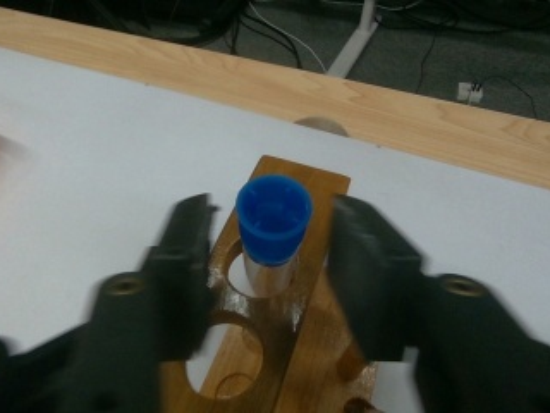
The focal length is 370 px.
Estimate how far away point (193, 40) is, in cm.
155.6
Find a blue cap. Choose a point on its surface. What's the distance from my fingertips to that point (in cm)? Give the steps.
Where the fingertips would meet: at (262, 227), depth ≈ 11.2 cm
Blue cap: at (272, 198), depth ≈ 7.0 cm
Ahead = object depth − fingertip depth = 7.0 − 11.2 = -4.2 cm
Right of the fingertips ≈ -0.1 cm
Down from the fingertips ≈ -0.8 cm
Distance = √(ahead² + right² + down²) = √((-4.2)² + (-0.1)² + (-0.8)²) = 4.3 cm
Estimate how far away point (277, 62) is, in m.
1.451
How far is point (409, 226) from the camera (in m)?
0.220
